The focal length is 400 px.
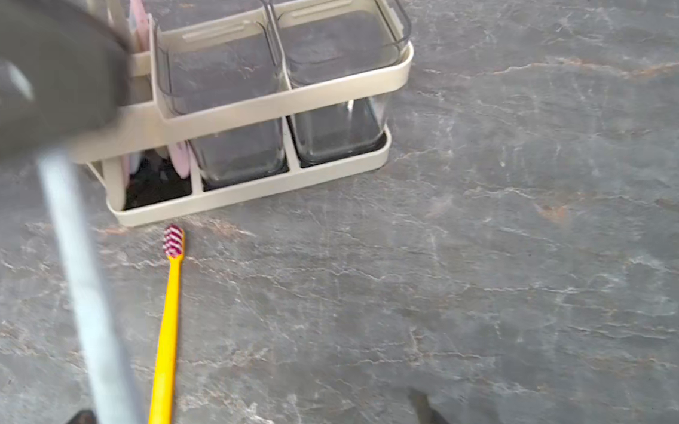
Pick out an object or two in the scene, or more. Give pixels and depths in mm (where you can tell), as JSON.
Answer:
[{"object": "handle", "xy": [91, 306]}, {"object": "cream toothbrush holder", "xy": [272, 107], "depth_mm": 245}, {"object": "yellow toothbrush", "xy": [167, 356], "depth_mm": 249}]

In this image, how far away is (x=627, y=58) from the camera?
1.334 ft

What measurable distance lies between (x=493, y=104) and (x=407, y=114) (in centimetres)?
7.1

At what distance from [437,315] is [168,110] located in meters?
0.21

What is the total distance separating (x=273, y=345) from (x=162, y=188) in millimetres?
144

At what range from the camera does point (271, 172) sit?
0.31 meters

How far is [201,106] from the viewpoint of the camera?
9.15 inches

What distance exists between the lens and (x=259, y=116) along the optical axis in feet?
0.81

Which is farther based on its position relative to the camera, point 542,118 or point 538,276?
point 542,118

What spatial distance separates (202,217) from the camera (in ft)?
1.01

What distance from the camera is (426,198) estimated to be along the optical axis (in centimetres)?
32.8

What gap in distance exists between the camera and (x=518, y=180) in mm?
341

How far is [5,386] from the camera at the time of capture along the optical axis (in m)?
0.23

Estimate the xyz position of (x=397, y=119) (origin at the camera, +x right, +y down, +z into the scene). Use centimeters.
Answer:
(4.5, -7.5, 36.3)

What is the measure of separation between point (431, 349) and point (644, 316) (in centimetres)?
13.2

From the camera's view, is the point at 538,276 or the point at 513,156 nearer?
the point at 538,276

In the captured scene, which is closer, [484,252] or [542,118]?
[484,252]

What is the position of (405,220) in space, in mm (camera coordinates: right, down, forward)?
(45, 6, 318)
